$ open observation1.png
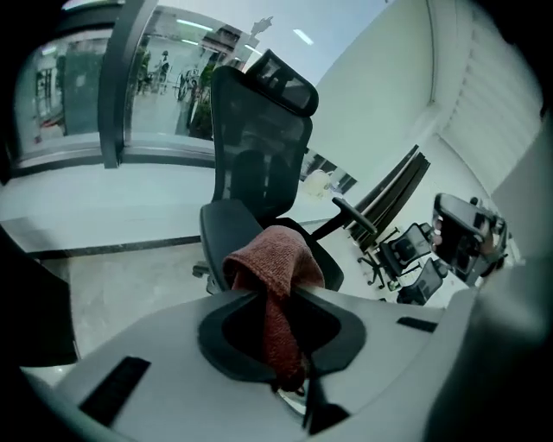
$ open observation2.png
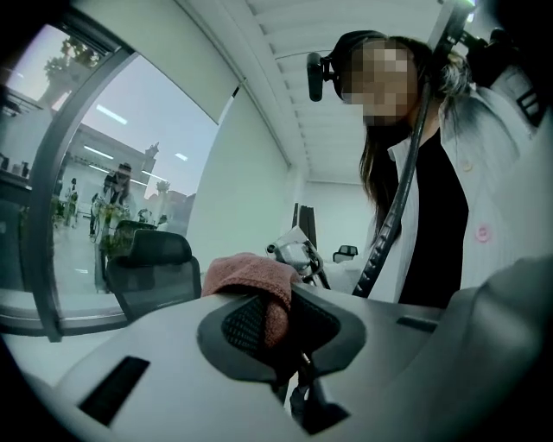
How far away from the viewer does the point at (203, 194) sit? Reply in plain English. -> Roughly 0.872 m.
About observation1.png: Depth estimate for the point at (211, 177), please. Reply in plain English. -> 0.665 m or so.
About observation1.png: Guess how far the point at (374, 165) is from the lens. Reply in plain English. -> Somewhere near 1.521 m.
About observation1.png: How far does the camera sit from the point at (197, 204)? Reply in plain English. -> The camera is 0.546 m from the point at (197, 204).
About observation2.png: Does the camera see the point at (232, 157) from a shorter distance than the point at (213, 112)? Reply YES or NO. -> NO
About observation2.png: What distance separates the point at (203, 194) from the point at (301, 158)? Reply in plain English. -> About 2.142 m.
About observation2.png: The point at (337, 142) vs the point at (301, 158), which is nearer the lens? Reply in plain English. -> The point at (337, 142), I think.
